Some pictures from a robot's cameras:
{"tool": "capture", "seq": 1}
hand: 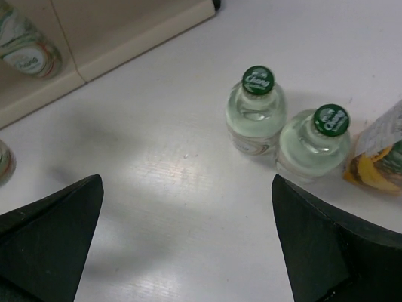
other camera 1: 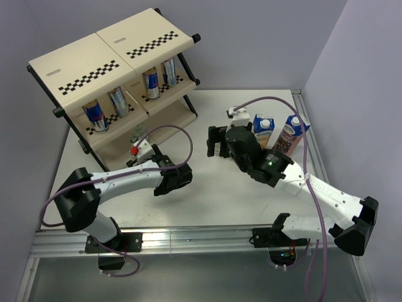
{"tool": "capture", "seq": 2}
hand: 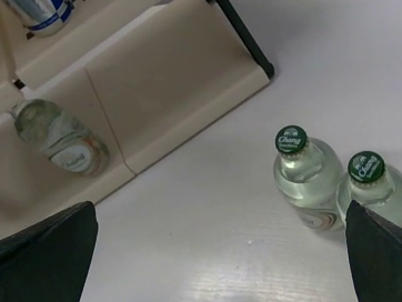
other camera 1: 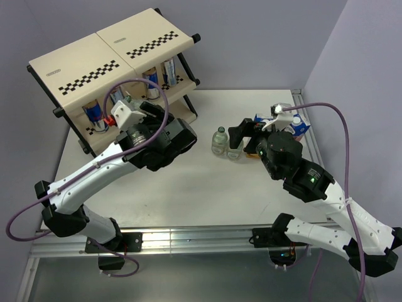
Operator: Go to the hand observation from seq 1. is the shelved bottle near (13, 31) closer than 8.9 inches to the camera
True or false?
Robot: False.
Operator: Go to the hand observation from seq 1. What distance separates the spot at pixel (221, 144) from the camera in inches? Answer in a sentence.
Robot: I'd say 16.2 inches.
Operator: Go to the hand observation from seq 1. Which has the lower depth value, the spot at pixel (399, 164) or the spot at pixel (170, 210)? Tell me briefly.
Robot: the spot at pixel (399, 164)
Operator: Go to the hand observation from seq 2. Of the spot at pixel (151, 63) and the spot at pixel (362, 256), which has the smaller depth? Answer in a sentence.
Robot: The spot at pixel (362, 256) is closer to the camera.
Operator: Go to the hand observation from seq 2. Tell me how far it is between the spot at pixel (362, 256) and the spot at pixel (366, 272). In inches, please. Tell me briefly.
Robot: Estimated: 0.2 inches.
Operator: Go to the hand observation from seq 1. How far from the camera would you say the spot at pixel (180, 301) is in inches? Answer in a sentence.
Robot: It's about 14.7 inches away.
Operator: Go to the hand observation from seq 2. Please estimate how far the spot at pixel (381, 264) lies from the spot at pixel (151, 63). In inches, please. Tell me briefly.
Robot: approx 24.4 inches
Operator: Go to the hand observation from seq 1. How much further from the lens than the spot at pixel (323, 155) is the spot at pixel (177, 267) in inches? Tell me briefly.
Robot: About 4.7 inches further away.
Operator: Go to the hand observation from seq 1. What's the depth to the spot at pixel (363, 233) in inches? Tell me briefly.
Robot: 3.2 inches, roughly.
